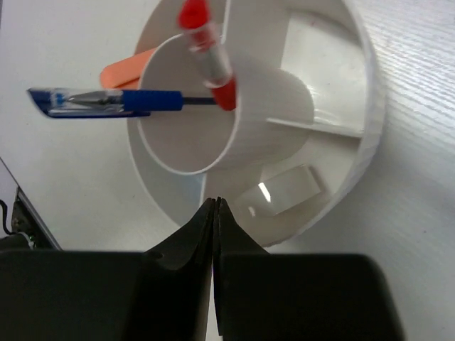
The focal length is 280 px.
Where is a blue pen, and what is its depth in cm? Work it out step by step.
Pixel: (57, 102)
Endpoints: (122, 90), (122, 116)
Size in pixels = 116 - 90 = 26 px
Physical size ≈ 1.2 cm
Depth = focal length · physical size / size in pixels = 280 · 1.2 / 26 = 12.9 cm
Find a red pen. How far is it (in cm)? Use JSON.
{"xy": [209, 53], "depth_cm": 8.1}
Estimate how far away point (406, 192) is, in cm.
18.1
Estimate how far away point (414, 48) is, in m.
0.170
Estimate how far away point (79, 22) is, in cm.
36.4
